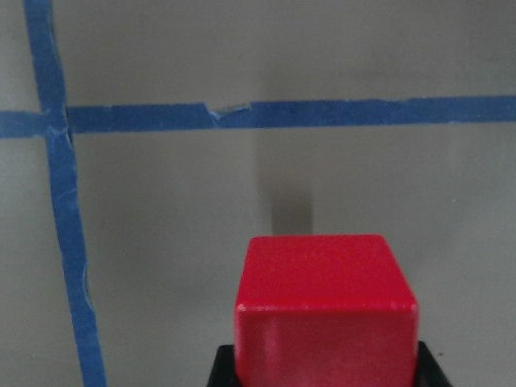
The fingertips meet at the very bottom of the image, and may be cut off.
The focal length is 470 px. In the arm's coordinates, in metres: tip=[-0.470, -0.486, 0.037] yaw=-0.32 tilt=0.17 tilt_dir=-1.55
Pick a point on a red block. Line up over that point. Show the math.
Red block: at (326, 307)
Spot straight below the gripper: (319, 368)
Error right in the picture ~ -0.002 m
Error up in the picture ~ 0.037 m
Picture right, in the arm's axes = (cos(yaw), sin(yaw)) = (cos(-0.32), sin(-0.32)) = (0.949, -0.315)
Picture up, in the arm's axes = (-sin(yaw), cos(yaw)) = (0.315, 0.949)
Move = error right * picture right + error up * picture up = -0.002 * (0.949, -0.315) + 0.037 * (0.315, 0.949) = (0.010, 0.036) m
Goal = tip + move = (-0.470, -0.486) + (0.010, 0.036) = (-0.460, -0.450) m
Distance to move = sqrt(0.010**2 + 0.036**2) = 0.037 m
Lined up before the move (within 0.02 m)? 0.037 >= 0.02, so no
